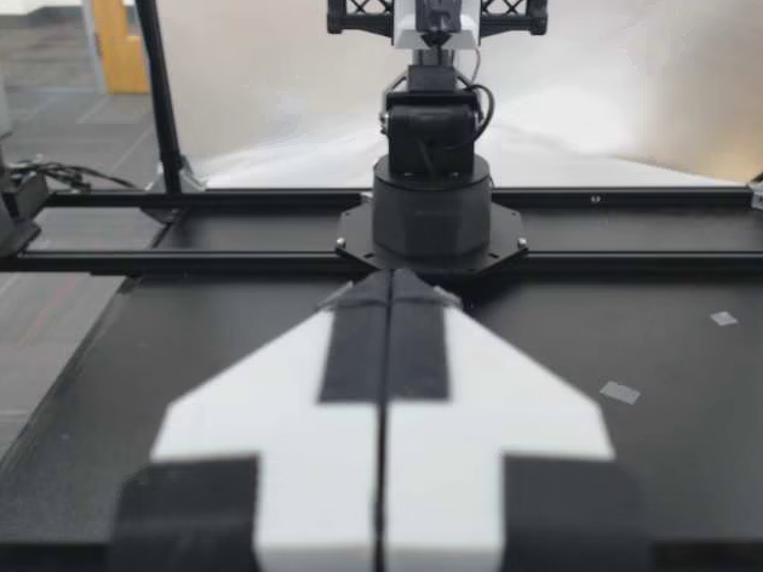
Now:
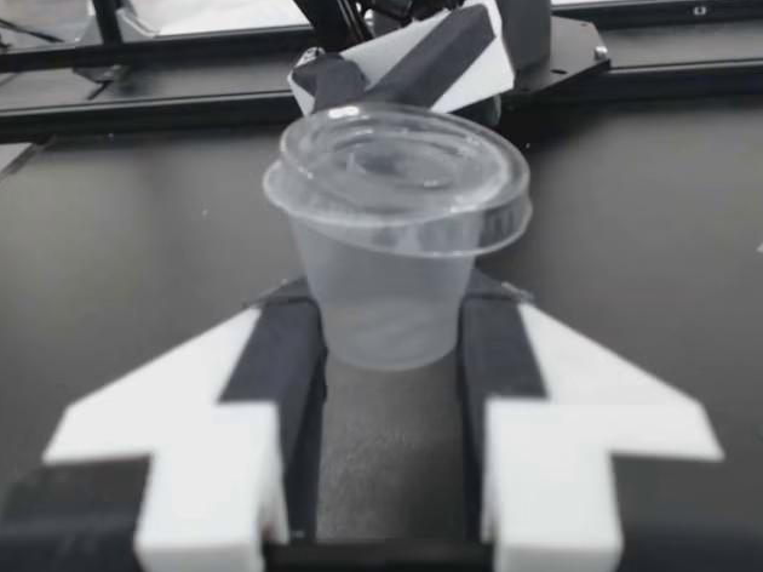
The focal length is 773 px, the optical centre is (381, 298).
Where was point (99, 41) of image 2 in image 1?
[164, 191]
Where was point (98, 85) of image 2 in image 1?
[163, 225]
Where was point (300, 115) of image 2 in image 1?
[321, 269]
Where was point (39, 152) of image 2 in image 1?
[138, 286]
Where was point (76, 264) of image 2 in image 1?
[192, 377]
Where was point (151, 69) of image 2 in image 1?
[203, 215]
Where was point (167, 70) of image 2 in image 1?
[215, 218]
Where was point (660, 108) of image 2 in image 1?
[558, 279]
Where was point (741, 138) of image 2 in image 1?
[605, 306]
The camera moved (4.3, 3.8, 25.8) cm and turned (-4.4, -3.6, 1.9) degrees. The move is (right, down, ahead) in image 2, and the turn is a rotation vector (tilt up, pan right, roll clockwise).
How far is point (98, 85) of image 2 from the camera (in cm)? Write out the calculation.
In image 1: (163, 225)
Lens distortion: small
Without the rotation = (163, 225) rotated by (4.4, 3.6, -1.9) degrees = (209, 173)
Shift in x = 209 - 98 = 111 px
Pixels from centre = 209 - 381 = -172 px
Depth = (focal length × move right - pixels from centre × move ahead) / shift = (773 × 4.3 - (-172) × 25.8) / 111 = (3323.9 - (-4437.6)) / 111 = 7761.5 / 111 = 69.9 cm
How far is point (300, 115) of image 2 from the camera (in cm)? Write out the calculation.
In image 1: (321, 269)
Lens distortion: small
Without the rotation = (321, 269) rotated by (4.4, 3.6, -1.9) degrees = (368, 211)
Shift in y = 211 - 115 = 96 px
Pixels from centre = 211 - 298 = -87 px
Depth = (focal length × move down - pixels from centre × move ahead) / shift = (773 × 3.8 - (-87) × 25.8) / 96 = (2937.4 - (-2244.6)) / 96 = 5182 / 96 = 54.0 cm
